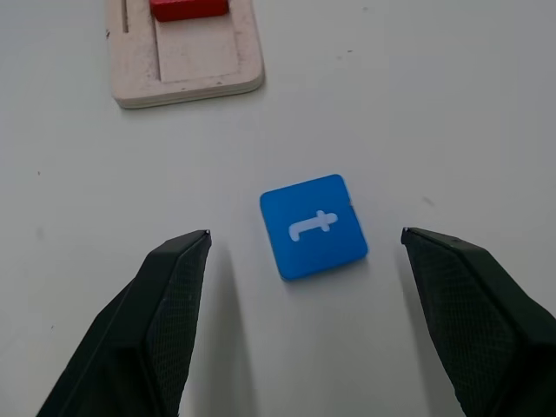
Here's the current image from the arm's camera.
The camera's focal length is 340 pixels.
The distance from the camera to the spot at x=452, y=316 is 8cm.
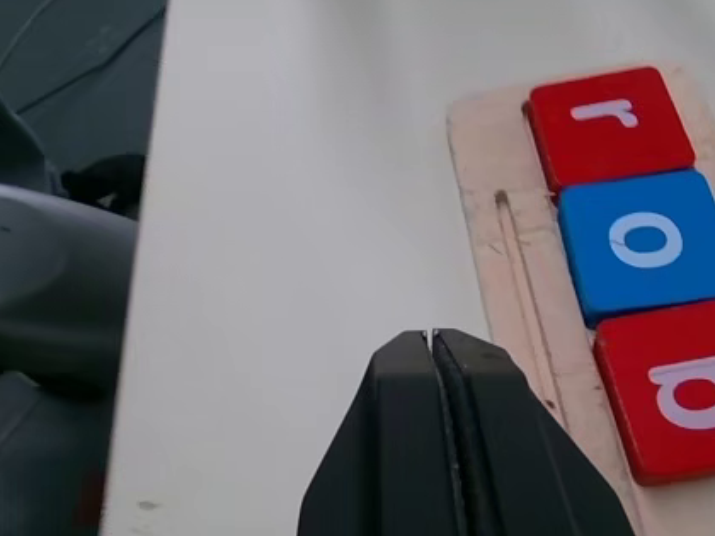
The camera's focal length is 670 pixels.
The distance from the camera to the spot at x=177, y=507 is 15cm.
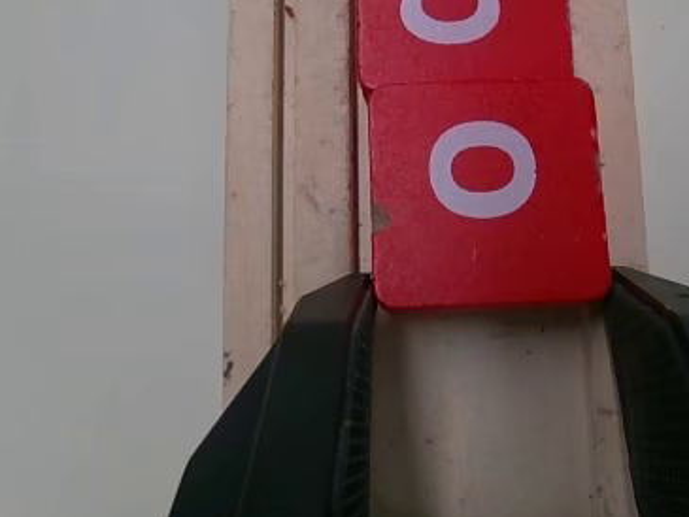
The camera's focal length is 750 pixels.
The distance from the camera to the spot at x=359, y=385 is 8cm.
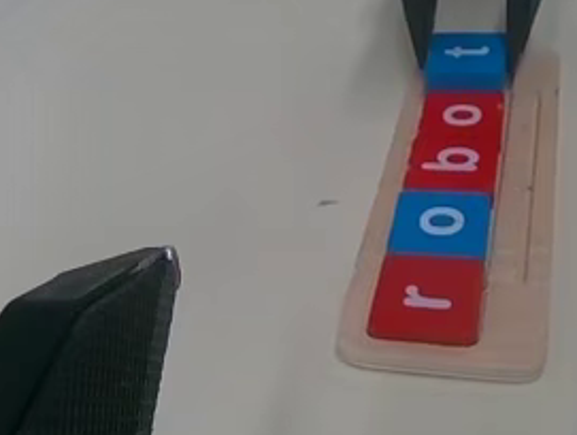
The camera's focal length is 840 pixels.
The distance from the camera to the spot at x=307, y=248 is 30cm.
